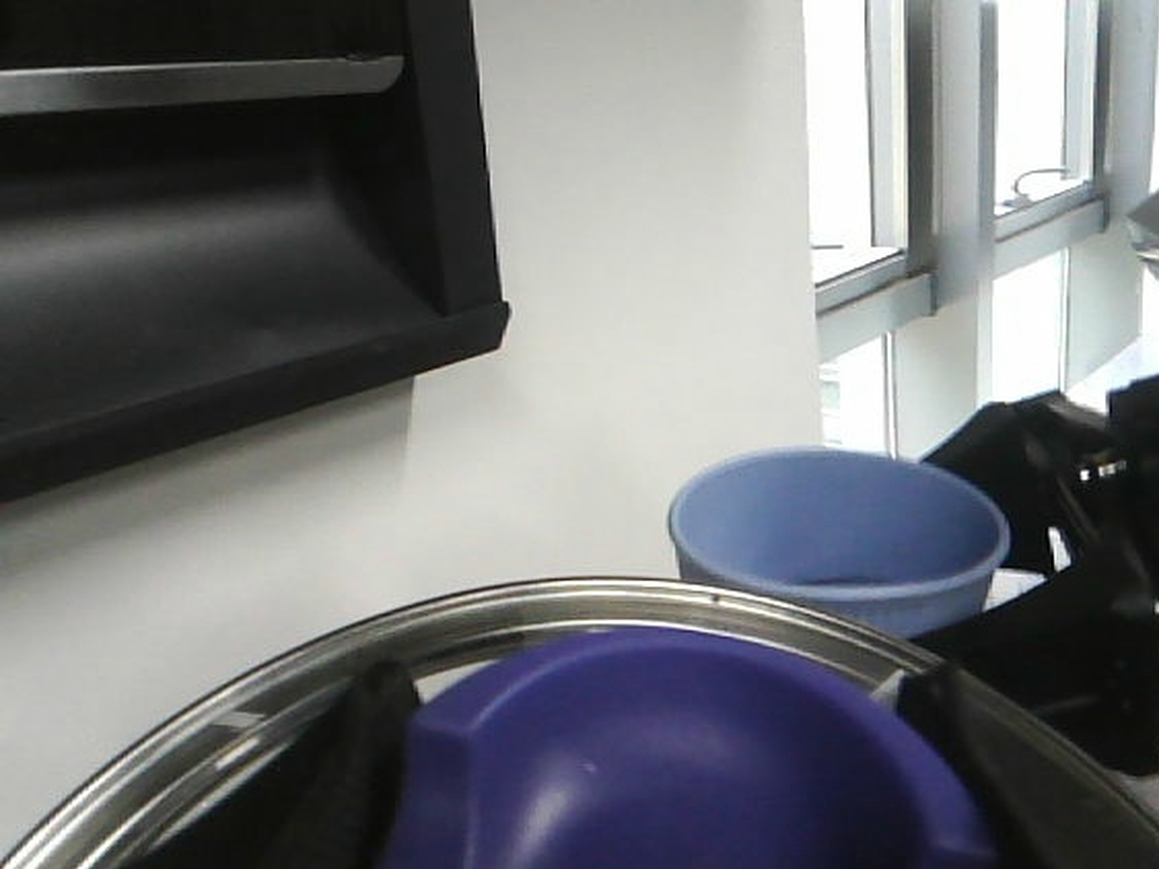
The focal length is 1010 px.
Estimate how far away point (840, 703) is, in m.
0.095
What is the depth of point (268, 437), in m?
0.466
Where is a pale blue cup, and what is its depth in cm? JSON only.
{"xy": [834, 540], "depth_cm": 30.8}
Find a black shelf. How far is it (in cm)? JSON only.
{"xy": [229, 270], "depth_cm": 40.3}
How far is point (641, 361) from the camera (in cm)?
66.4
